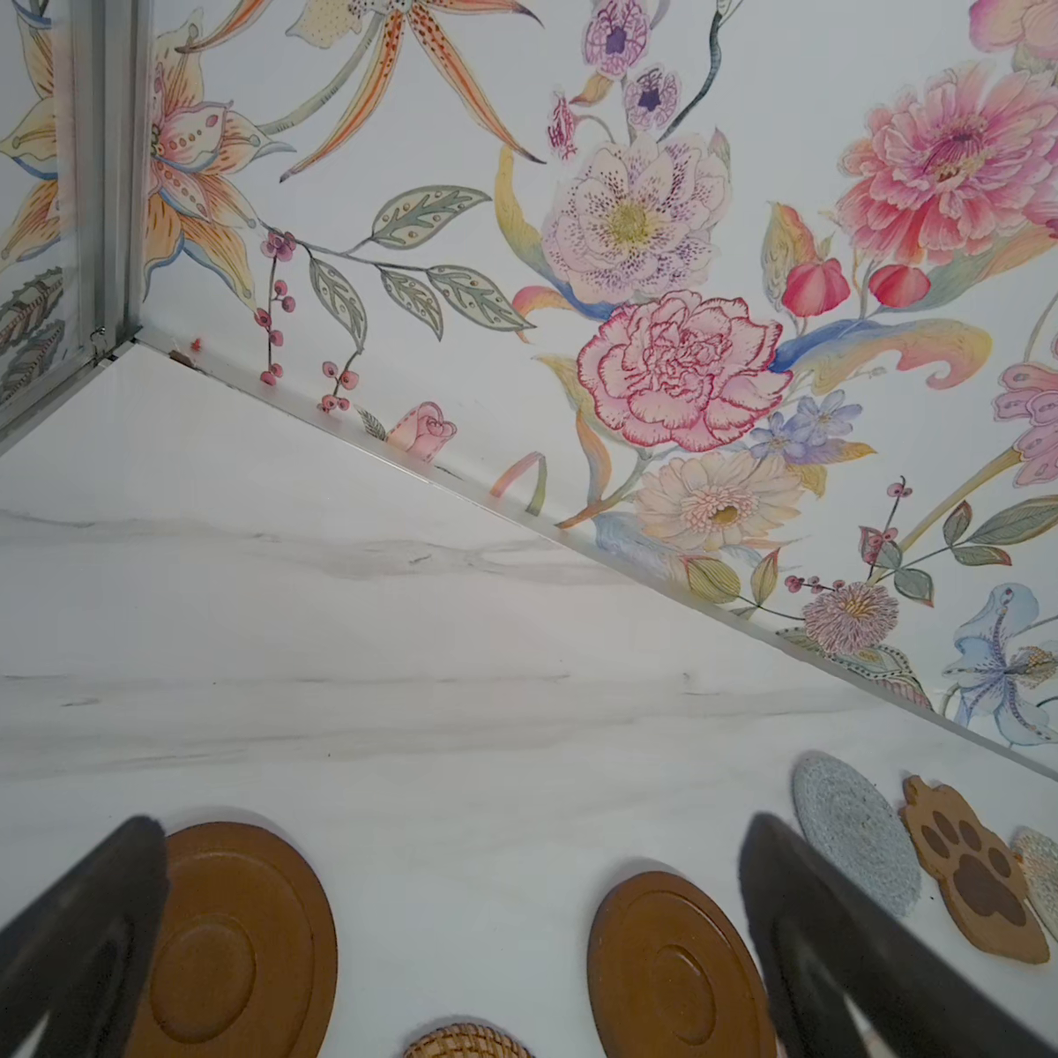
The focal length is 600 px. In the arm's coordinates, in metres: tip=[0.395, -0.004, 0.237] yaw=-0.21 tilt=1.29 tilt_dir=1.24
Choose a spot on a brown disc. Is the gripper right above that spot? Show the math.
Brown disc: pixel (242, 982)
Where the gripper would land: (235, 1054)
Gap right in the image ≈ -0.004 m
Gap up in the image ≈ 0.022 m
Image right, in the arm's axes = (cos(yaw), sin(yaw)) = (cos(-0.21), sin(-0.21)) = (0.978, -0.208)
Image up, in the arm's axes = (-sin(yaw), cos(yaw)) = (0.208, 0.978)
Move = gap right * image right + gap up * image up = -0.004 * (0.978, -0.208) + 0.022 * (0.208, 0.978) = (0.001, 0.022) m
Goal = tip + move = (0.395, -0.004) + (0.001, 0.022) = (0.396, 0.018) m
Length of the move = sqrt(0.001^2 + 0.022^2) = 0.022 m
Lined up (within 0.02 m)? 0.022 >= 0.02, so no
